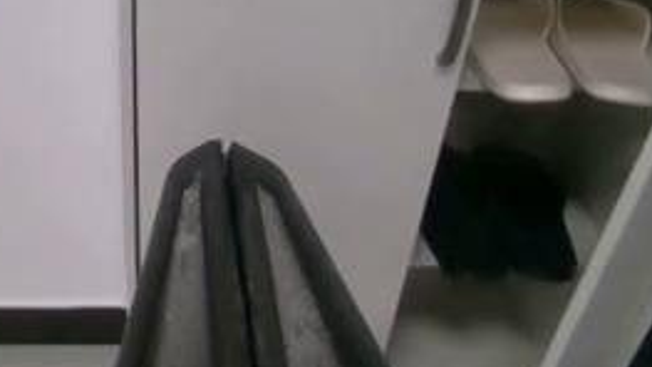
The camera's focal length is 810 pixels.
I want the one farther from the camera, the surface at <38, 150> or the surface at <400, 254>.
Answer:
surface at <38, 150>
Of the surface at <368, 147> and the surface at <58, 266>, which has the smaller depth?
Answer:
surface at <368, 147>
Of the two, the surface at <474, 80> and the surface at <234, 70>, which is closest to the camera?
Answer:
surface at <234, 70>
Find the distance between the surface at <492, 363> and the camera. I need it in centimeters. Round it.
Answer:
97
How long would a straight line from the surface at <492, 363> to the surface at <38, 150> be? I need it in centimeters. Round it.
Answer:
56
